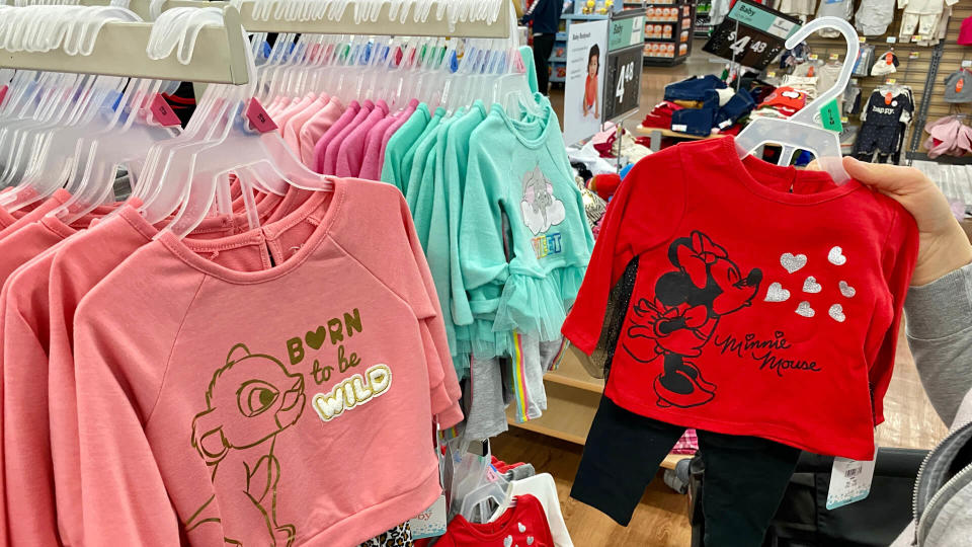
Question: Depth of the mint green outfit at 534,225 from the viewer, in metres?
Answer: The depth is 1.107 m.

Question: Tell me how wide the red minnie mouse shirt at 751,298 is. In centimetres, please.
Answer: Just about 34.7 cm.

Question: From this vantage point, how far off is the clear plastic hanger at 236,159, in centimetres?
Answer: The depth is 73.0 cm.

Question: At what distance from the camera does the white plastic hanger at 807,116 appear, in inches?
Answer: About 33.5 in from the camera.

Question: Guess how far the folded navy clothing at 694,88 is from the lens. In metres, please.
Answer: 2.932 m, roughly.

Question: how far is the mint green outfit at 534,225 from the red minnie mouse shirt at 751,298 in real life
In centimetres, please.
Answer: Approximately 33.3 cm.

